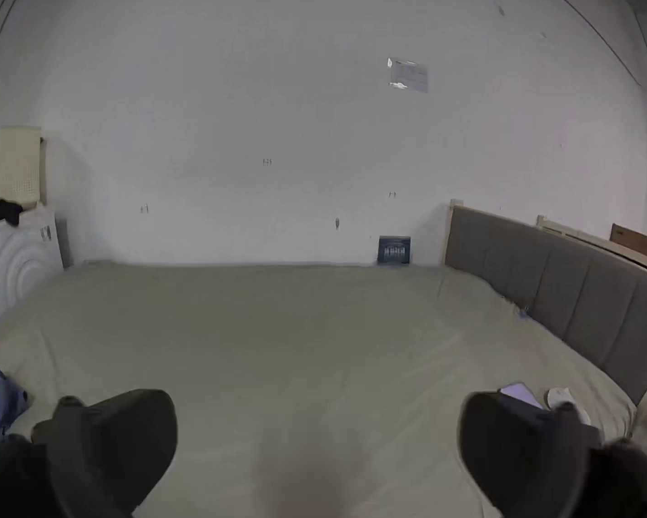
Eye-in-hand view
Depth to the surface at (178, 86), please. Roughly is fine. 0.94 m.
Depth to the surface at (313, 93), please. Roughly is fine. 1.04 m.
Depth to the surface at (445, 81), please. Roughly is fine. 1.07 m.
Depth to the surface at (361, 312), please. Roughly is fine. 0.75 m.
Depth to the surface at (441, 182), please. Roughly is fine. 1.24 m.
Depth to the surface at (247, 120), please. Roughly is fine. 1.05 m.
